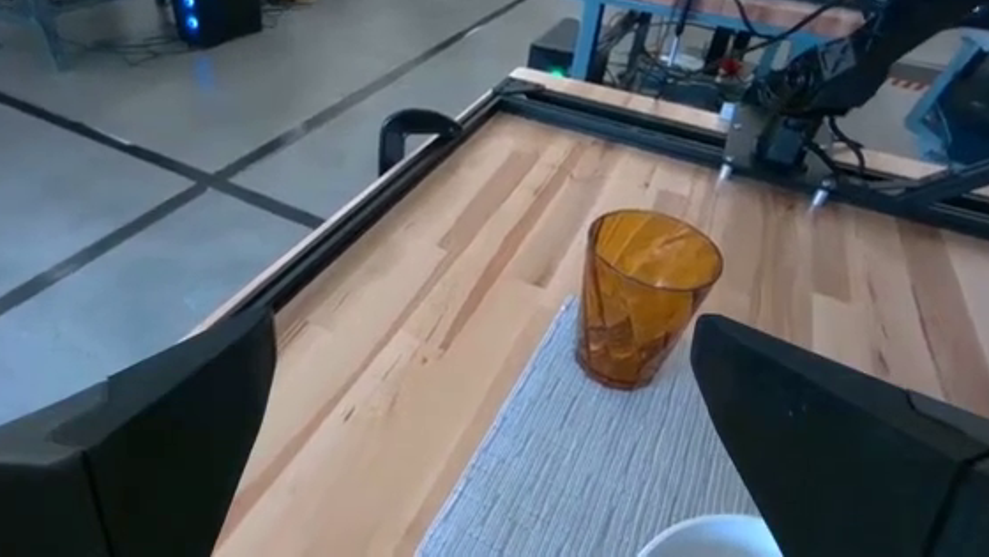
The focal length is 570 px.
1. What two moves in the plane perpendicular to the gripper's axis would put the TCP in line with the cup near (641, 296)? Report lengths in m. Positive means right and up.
0.119, -0.106
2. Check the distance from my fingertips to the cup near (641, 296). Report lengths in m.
0.293
